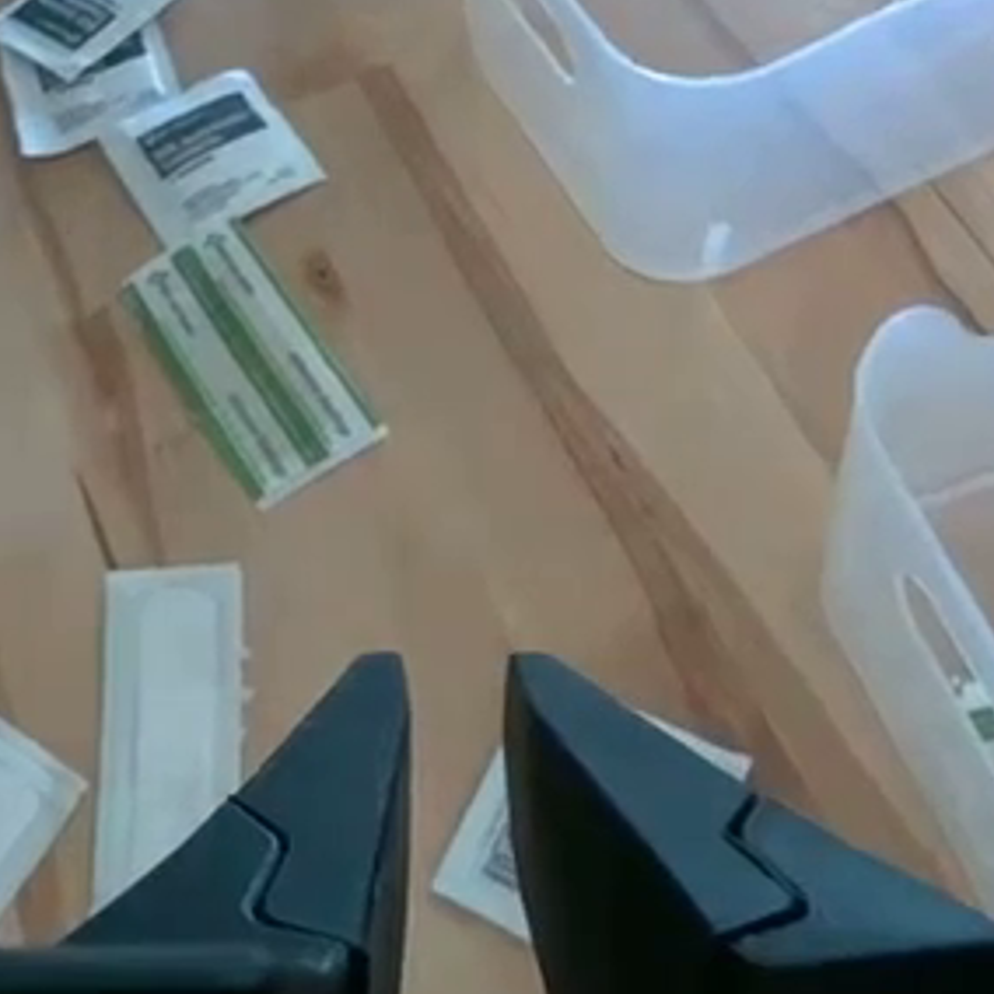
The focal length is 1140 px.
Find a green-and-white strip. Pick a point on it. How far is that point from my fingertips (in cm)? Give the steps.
Where the fingertips would meet: at (477, 714), depth ≈ 10.9 cm
Green-and-white strip: at (278, 404), depth ≈ 30.8 cm
Forward = object depth - fingertip depth = 30.8 - 10.9 = 19.9 cm
Right of the fingertips ≈ -3.4 cm
Down from the fingertips ≈ -5.0 cm
Straight-line distance = sqrt(forward^2 + right^2 + down^2) = sqrt(19.9^2 + (-3.4)^2 + (-5.0)^2) = 20.8 cm
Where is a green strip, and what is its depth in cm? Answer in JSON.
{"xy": [152, 330], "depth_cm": 32.5}
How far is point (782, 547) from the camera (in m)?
0.270
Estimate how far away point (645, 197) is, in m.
0.276
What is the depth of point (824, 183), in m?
0.284
